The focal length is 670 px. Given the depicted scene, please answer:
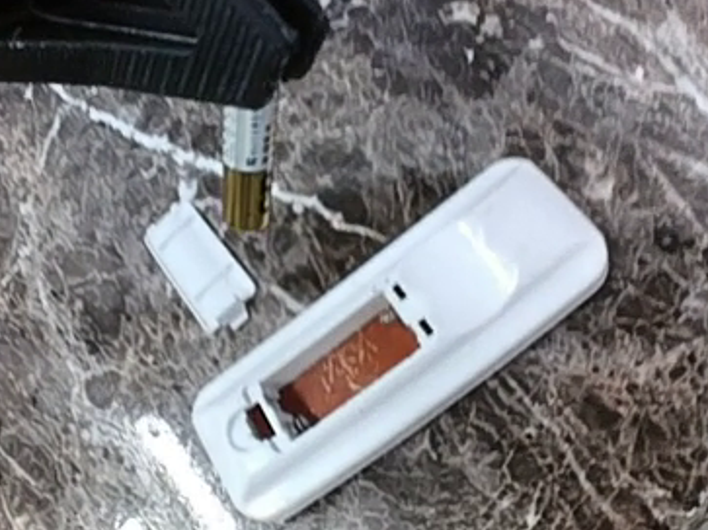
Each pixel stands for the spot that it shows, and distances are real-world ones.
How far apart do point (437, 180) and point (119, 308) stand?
0.431 ft

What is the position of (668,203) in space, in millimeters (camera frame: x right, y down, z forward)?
(98, -19, 192)

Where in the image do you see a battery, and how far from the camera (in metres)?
(248, 166), 0.125 metres

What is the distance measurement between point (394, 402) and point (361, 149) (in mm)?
99

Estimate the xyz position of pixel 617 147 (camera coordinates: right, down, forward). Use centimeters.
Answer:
(8.6, -3.8, 20.5)

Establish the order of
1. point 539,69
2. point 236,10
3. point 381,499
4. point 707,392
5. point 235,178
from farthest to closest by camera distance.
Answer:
point 539,69 → point 381,499 → point 707,392 → point 235,178 → point 236,10

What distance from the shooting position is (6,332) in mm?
269

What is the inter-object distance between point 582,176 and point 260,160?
12.2 centimetres

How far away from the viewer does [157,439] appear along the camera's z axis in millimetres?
223

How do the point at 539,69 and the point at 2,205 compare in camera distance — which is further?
the point at 2,205

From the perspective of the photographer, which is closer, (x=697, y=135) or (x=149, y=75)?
(x=149, y=75)

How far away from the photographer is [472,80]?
0.766 feet

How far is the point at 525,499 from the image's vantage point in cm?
17.5

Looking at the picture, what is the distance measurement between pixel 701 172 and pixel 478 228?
3.02 inches

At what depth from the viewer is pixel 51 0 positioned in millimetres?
118

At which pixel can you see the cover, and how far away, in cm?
(199, 267), 24.1 cm

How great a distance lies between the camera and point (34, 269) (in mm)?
277

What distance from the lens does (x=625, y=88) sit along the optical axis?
21.1cm

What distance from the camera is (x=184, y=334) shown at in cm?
23.5
